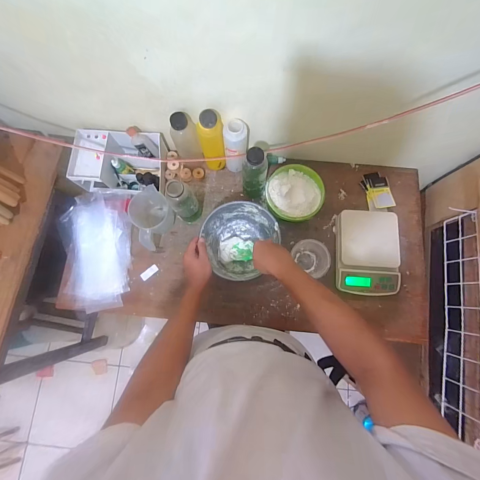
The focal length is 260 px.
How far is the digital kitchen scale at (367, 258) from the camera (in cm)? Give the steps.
Endpoints: (367, 210), (367, 296)
Real span ≈ 22.8 cm
Span in pixels = 296 − 210 = 86 px
Distance from the camera = focal length × real span ÷ span in pixels = 260 × 22.8 ÷ 86 = 68.9 cm
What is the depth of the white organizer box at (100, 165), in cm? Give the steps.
Endpoints: (69, 159), (164, 163)
Real span ≈ 26.9 cm
Span in pixels = √((164 − 69)² + (163 − 159)²) = 95 px
Distance from the camera = focal length × real span ÷ span in pixels = 260 × 26.9 ÷ 95 = 73.6 cm
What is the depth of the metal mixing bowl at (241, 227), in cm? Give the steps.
Endpoints: (198, 235), (280, 235)
Real span ≈ 21.5 cm
Span in pixels = 280 − 198 = 82 px
Distance from the camera = focal length × real span ÷ span in pixels = 260 × 21.5 ÷ 82 = 68.2 cm
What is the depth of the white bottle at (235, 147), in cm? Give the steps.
Endpoints: (235, 118), (235, 172)
Real span ≈ 14.5 cm
Span in pixels = 172 − 118 = 54 px
Distance from the camera = focal length × real span ÷ span in pixels = 260 × 14.5 ÷ 54 = 69.8 cm
